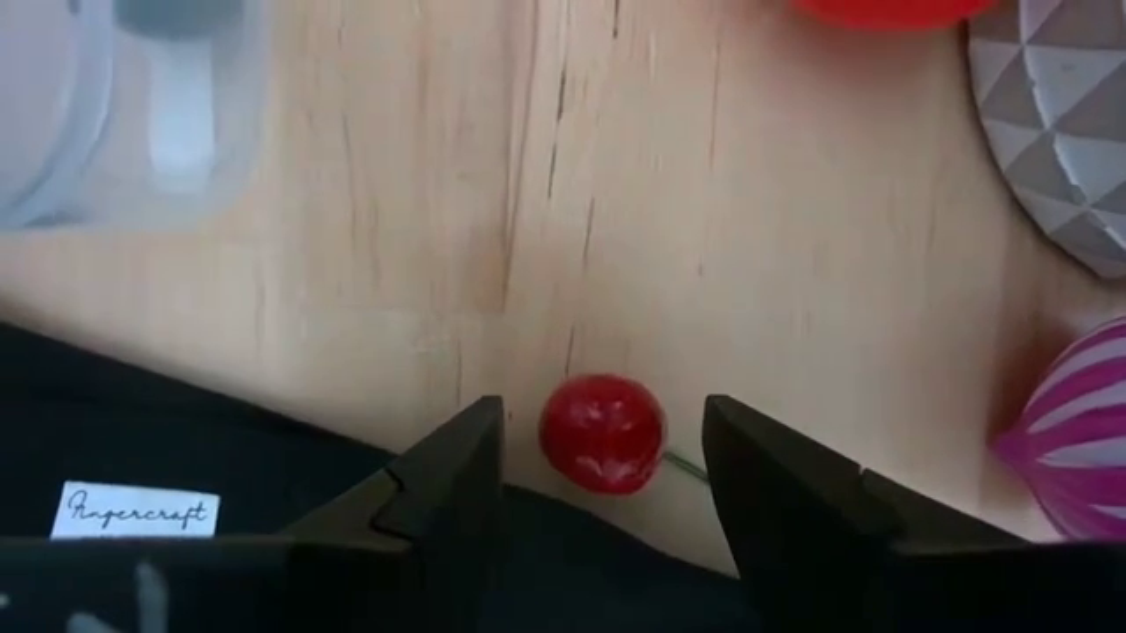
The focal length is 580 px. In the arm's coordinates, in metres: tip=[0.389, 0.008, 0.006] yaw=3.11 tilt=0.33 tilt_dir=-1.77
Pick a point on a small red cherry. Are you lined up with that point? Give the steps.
Small red cherry: pixel (600, 433)
Going straight down, the gripper lands at: (613, 421)
Gap right in the image ≈ -0.003 m
Gap up in the image ≈ -0.002 m
Image right, in the arm's axes = (cos(yaw), sin(yaw)) = (cos(3.11), sin(3.11)) = (-1.000, 0.032)
Image up, in the arm's axes = (-sin(yaw), cos(yaw)) = (-0.032, -1.000)
Move = gap right * image right + gap up * image up = -0.003 * (-1.000, 0.032) + (-0.002) * (-0.032, -1.000) = (0.003, 0.002) m
Target = tip + move = (0.389, 0.008) + (0.003, 0.002) = (0.392, 0.010) m
Length of the move = sqrt(0.003^2 + 0.002^2) = 0.004 m
Lined up (within 0.02 m)? 0.004 < 0.02, so yes
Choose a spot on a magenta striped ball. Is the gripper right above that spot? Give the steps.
Magenta striped ball: pixel (1074, 422)
Going straight down, the gripper lands at: (613, 421)
Gap right in the image ≈ 0.084 m
Gap up in the image ≈ 0.002 m
Image right, in the arm's axes = (cos(yaw), sin(yaw)) = (cos(3.11), sin(3.11)) = (-1.000, 0.032)
Image up, in the arm's axes = (-sin(yaw), cos(yaw)) = (-0.032, -1.000)
Move = gap right * image right + gap up * image up = 0.084 * (-1.000, 0.032) + 0.002 * (-0.032, -1.000) = (-0.084, 0.001) m
Target = tip + move = (0.389, 0.008) + (-0.084, 0.001) = (0.305, 0.009) m
Length of the move = sqrt((-0.084)^2 + 0.001^2) = 0.084 m
Lined up (within 0.02 m)? 0.084 >= 0.02, so no
